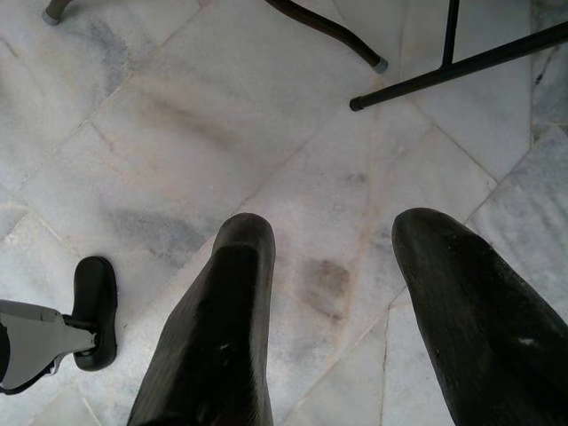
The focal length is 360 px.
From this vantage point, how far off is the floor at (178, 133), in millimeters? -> 659 mm.
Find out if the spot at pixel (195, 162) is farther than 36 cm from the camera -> Yes.
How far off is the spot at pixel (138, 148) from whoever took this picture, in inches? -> 25.9 in.
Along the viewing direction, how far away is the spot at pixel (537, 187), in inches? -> 26.0 in.
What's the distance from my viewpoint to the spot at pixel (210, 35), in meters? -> 0.669 m.
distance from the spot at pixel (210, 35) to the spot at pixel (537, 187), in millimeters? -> 668 mm.
